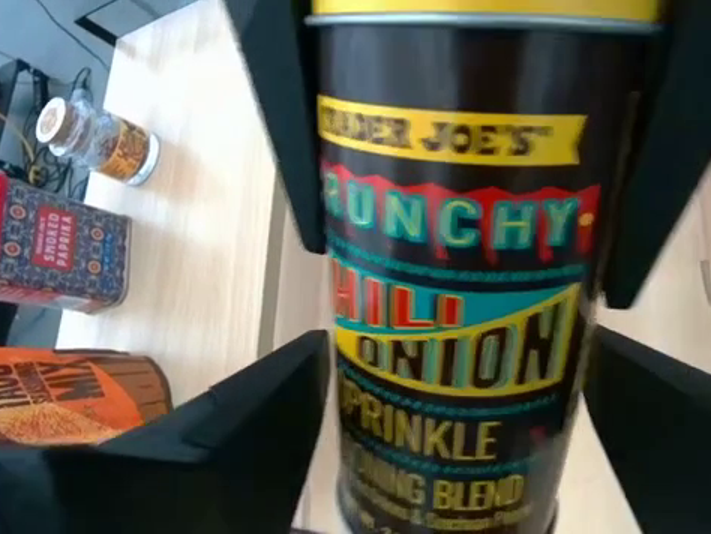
### If the image is split into two equal columns numbered 0 and 1 from the left, which holds the tan-lidded jar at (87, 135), column 0 or column 1?
column 0

### If the camera pans right, does the tan-lidded jar leave the frame earlier or later than whatever is at the centre right now?
earlier

